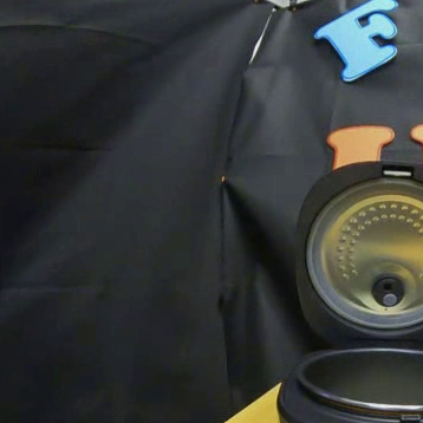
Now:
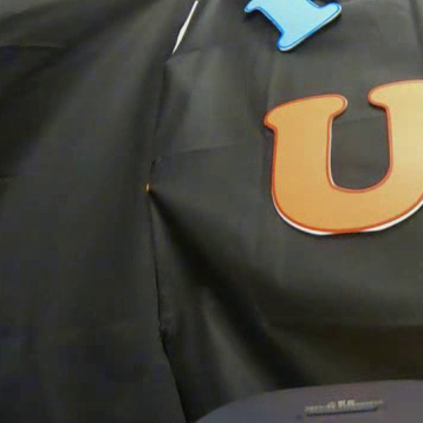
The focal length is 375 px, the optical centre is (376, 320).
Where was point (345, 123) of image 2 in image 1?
[391, 151]
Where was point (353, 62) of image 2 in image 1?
[402, 100]
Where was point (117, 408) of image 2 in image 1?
[168, 356]
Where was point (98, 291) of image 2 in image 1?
[170, 258]
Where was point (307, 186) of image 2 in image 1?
hidden
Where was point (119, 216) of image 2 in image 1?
[195, 200]
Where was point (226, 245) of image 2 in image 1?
[286, 234]
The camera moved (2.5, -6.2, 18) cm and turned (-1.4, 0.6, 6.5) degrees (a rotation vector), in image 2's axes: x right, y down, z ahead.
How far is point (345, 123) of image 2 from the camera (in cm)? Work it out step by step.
Match in image 1: (391, 151)
Lens distortion: too large to triangulate
Estimated depth ≈ 50.8 cm
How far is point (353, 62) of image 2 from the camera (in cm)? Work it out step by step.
Match in image 1: (402, 100)
Lens distortion: too large to triangulate
Estimated depth ≈ 49.5 cm
